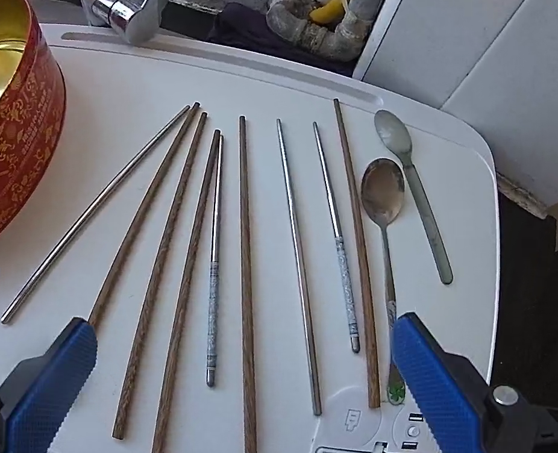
The camera is separated from the spot at pixel <429, 21> by 25.9 cm.
Relative to the camera, the spot at pixel <445, 284> sits at a depth of 26.7 cm.
Judging by eye, the spot at pixel <64, 437> is 18.6 cm from the camera.
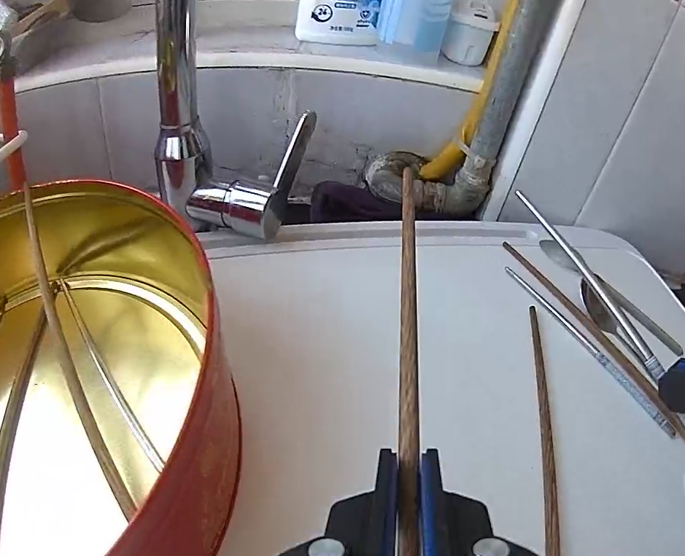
The camera is separated from the spot at pixel <288, 362> by 25.8 cm.
Relative to the camera, the spot at pixel <491, 546> sits at a depth of 6.8 cm.
Judging by eye, the spot at pixel <346, 301> is 29.9 cm from the camera.
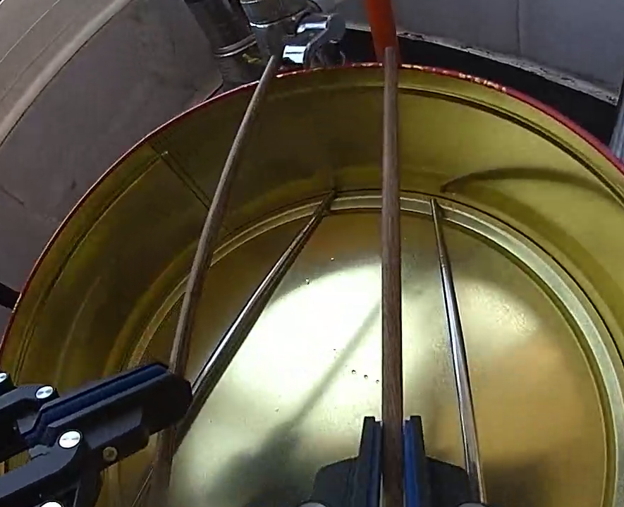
The camera is separated from the spot at pixel <194, 51> by 41.2 cm.
Relative to the camera, the spot at pixel <595, 5> sits at a depth of 21.3 cm.
Judging by eye, the spot at pixel <276, 304> is 21.0 cm from the camera.
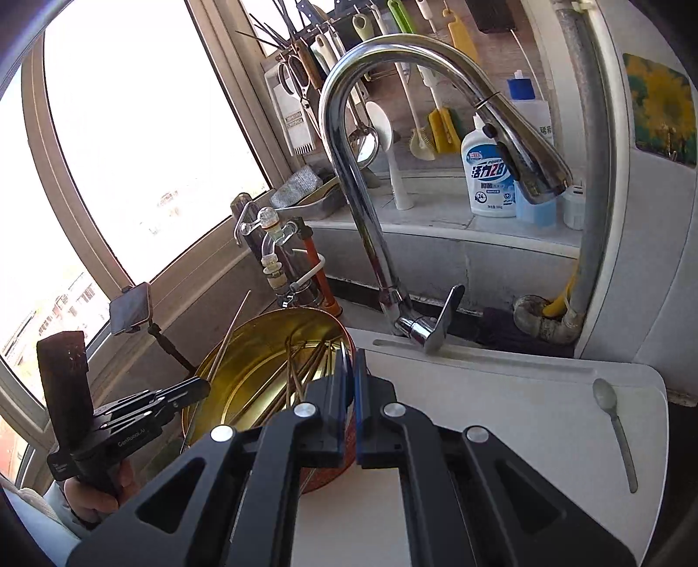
The camera is separated from the spot at pixel <524, 374> by 27.1 cm.
Relative to the camera, the spot at pixel <232, 264> sits at a depth of 61.6 cm.
Judging by eye, the spot at pixel <482, 287> is 39.8 cm from the camera.
